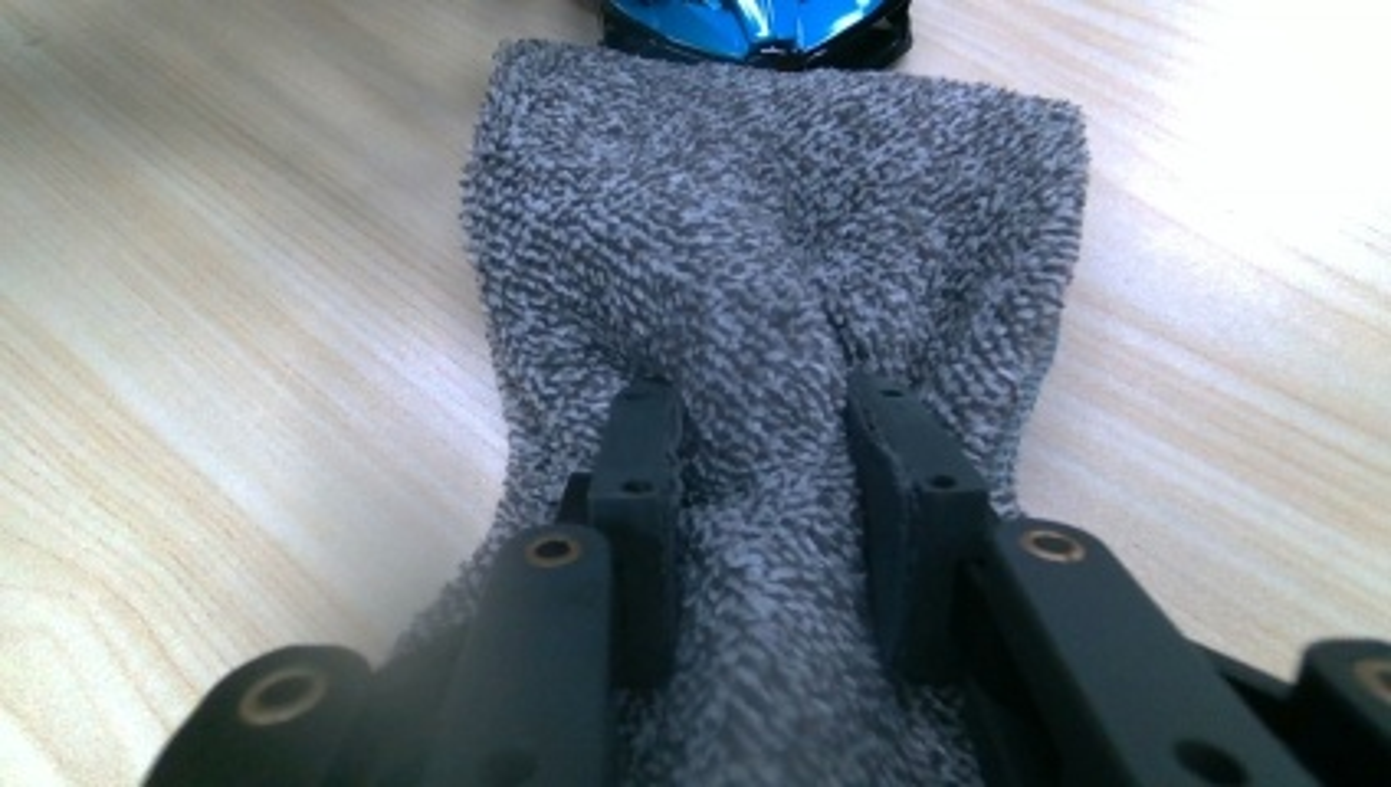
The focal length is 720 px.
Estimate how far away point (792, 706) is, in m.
0.072
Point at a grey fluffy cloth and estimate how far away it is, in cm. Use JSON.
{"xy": [756, 231], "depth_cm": 9.8}
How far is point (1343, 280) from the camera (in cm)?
13.2
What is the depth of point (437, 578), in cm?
11.0
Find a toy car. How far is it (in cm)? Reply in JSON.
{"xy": [769, 34], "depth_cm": 12.7}
